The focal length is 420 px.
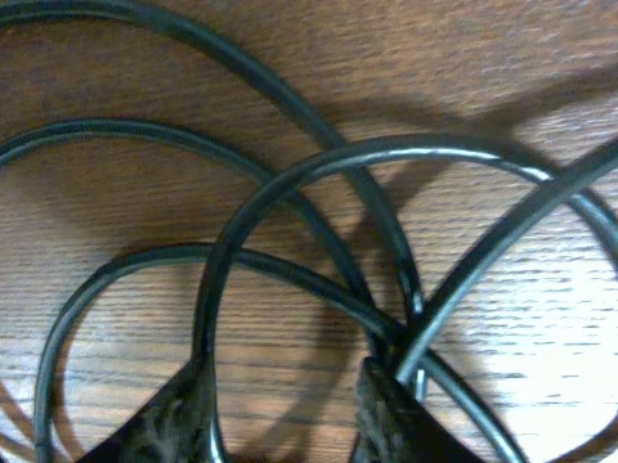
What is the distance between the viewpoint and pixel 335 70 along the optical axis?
0.347 feet

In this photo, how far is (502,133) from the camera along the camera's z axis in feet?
0.340

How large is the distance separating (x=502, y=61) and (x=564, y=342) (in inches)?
2.98

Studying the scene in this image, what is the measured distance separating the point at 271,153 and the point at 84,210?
0.064 metres

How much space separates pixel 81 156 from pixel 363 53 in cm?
8.8

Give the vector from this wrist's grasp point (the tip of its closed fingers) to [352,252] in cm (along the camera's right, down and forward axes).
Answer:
(1.7, -2.9, 2.2)

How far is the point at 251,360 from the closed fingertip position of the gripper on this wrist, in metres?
0.043

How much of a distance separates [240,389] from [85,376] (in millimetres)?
59

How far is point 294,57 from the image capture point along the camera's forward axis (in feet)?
0.349

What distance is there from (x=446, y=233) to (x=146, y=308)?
3.79 inches

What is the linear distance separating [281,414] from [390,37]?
0.386 ft

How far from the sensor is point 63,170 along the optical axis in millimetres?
126

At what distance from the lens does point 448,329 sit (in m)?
0.120

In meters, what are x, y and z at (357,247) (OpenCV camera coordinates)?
(0.013, 0.004, 0.116)

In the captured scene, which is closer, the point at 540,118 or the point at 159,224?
the point at 540,118

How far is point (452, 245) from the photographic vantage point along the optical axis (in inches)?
4.47

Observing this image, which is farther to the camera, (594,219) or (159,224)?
(159,224)

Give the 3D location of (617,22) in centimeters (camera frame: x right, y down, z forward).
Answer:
(6.7, -4.6, 9.4)

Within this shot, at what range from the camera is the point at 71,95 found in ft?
0.390

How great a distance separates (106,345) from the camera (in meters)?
0.143

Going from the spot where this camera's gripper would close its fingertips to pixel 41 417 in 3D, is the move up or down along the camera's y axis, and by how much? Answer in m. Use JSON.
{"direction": "down", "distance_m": 0.036}

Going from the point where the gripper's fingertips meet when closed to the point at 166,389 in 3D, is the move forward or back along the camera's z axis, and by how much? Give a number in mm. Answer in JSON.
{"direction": "back", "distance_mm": 22}

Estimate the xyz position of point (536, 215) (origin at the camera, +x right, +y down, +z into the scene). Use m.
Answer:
(0.049, -0.003, 0.092)

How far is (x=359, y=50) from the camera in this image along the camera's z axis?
0.104m
